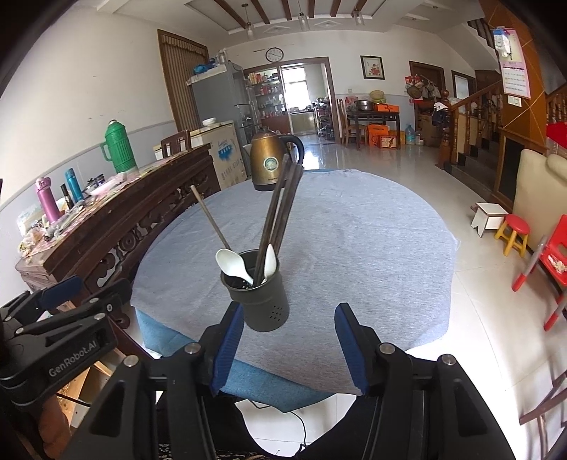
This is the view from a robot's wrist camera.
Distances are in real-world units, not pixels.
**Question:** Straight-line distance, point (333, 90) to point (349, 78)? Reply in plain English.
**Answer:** In the real scene, point (333, 90) and point (349, 78) are separated by 0.45m, point to point.

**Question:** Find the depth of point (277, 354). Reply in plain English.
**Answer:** Measured from the camera, point (277, 354) is 0.28m away.

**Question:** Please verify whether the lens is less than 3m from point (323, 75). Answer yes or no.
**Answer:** no

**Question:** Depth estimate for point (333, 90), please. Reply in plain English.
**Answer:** From the lens, point (333, 90) is about 3.60m away.

